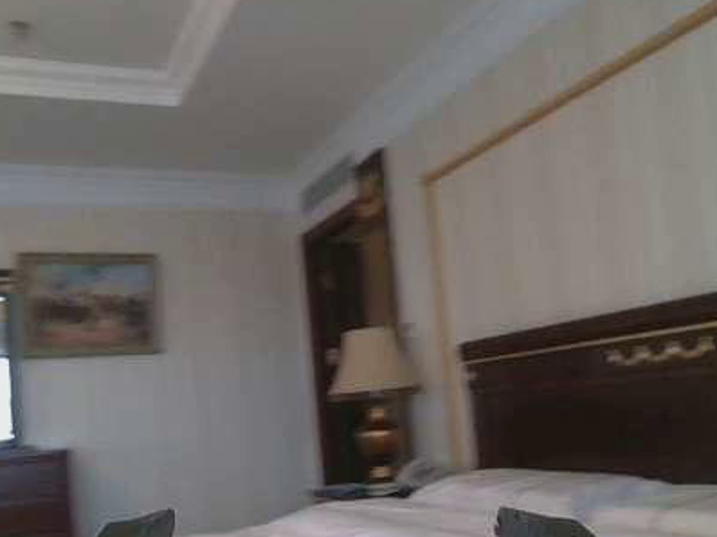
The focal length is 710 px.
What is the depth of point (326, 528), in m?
1.957
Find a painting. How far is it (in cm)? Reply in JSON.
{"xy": [87, 305], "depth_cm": 411.7}
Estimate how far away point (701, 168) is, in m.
1.996
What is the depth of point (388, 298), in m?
3.635
